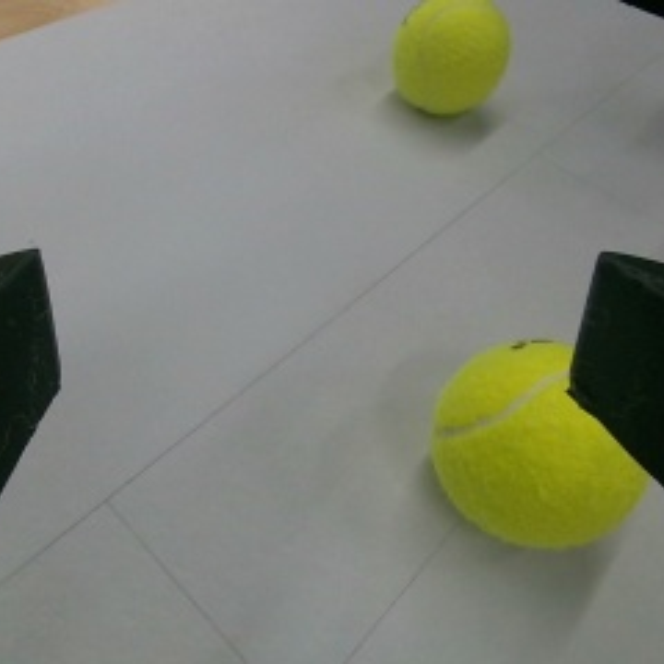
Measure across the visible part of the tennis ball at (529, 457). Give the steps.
Real span ≈ 6.2 cm
Endpoints: (472, 361), (582, 544)
Apparent span = √((582 - 472)² + (544 - 361)²) = 214 px
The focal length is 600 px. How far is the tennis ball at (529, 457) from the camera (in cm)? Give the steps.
Depth = focal length · real span / apparent span = 600 · 6.2 / 214 = 17.4 cm
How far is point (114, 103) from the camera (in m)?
0.353
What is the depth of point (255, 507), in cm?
21.2
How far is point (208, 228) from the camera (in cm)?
29.5
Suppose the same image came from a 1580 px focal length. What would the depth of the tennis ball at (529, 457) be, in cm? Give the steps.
Depth = focal length · real span / apparent span = 1580 · 6.2 / 214 = 45.8 cm
